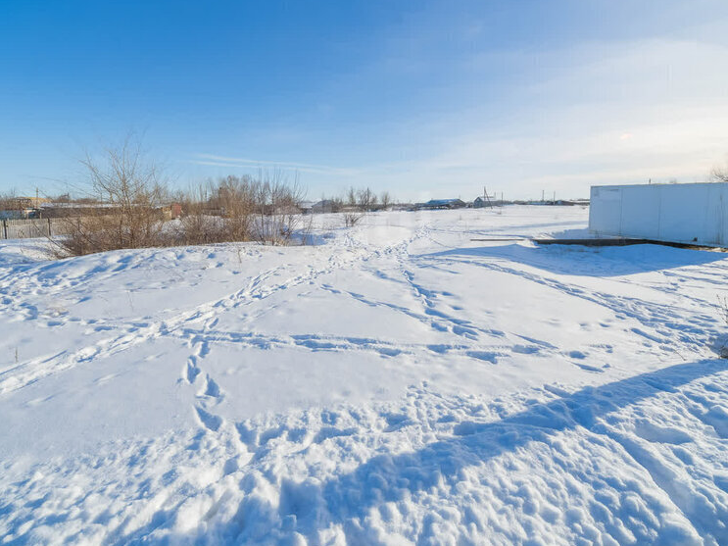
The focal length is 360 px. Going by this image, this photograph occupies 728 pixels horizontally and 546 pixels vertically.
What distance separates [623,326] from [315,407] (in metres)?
4.72

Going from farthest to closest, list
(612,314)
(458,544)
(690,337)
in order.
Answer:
(612,314), (690,337), (458,544)

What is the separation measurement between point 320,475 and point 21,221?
2676 centimetres

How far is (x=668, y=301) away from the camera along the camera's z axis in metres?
6.74

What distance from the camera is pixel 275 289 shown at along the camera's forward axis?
24.2 feet

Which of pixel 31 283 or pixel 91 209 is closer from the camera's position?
pixel 31 283

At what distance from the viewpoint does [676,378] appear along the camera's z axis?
11.6ft

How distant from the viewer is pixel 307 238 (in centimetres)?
1724

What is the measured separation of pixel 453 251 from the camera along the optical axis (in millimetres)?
13308

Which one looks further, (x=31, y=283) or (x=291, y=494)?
(x=31, y=283)

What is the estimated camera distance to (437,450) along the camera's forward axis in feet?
8.20

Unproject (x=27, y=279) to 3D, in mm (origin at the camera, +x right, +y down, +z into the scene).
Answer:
(-7139, 139, 7397)

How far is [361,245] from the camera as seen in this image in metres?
15.5

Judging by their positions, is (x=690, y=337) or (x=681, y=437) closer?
(x=681, y=437)

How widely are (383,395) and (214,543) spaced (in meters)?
1.77

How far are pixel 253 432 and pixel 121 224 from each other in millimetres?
11373

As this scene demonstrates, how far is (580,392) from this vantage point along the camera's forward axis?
130 inches

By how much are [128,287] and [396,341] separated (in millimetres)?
5748

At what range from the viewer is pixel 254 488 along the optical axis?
213 centimetres

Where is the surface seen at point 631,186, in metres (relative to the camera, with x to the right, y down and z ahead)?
(10.67, -3.47, 14.79)

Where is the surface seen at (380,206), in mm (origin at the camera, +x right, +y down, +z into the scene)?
(2391, -10180, 54710)

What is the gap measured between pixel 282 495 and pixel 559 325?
4613 millimetres

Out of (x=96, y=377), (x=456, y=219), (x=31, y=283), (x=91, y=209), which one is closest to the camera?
(x=96, y=377)
